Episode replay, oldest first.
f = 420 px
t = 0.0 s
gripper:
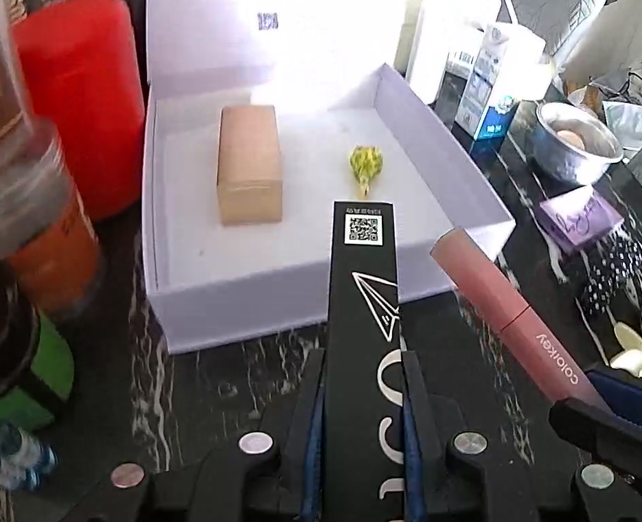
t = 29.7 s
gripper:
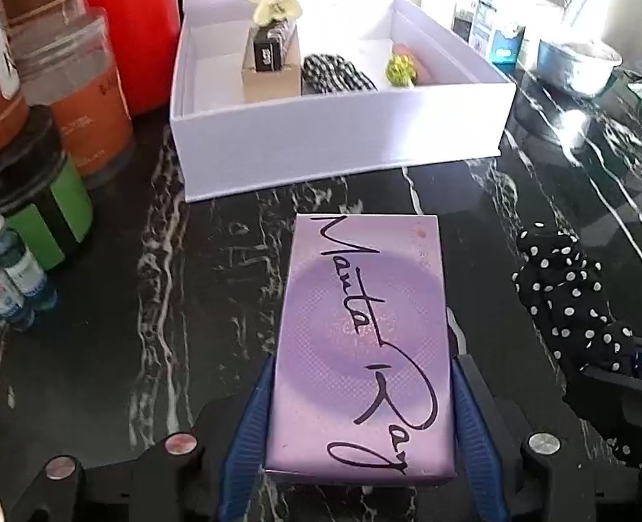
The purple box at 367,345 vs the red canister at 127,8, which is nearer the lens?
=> purple box
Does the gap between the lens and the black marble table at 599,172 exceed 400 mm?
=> no
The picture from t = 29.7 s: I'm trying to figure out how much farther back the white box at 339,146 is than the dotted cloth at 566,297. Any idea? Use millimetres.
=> 129
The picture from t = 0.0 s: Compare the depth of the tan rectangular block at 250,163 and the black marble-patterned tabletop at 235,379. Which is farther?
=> tan rectangular block
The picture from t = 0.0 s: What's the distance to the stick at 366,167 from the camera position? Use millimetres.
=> 324
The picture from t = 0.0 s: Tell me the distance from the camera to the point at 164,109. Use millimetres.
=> 344
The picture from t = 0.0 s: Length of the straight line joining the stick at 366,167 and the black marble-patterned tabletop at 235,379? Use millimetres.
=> 188
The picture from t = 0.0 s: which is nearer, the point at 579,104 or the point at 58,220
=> point at 58,220
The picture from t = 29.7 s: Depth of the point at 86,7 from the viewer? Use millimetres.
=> 210
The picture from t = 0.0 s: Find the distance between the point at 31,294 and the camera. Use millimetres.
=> 206
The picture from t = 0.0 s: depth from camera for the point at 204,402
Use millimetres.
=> 223
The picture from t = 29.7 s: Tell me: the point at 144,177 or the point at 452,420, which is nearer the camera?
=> point at 452,420
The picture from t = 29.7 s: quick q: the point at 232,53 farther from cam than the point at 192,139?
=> yes
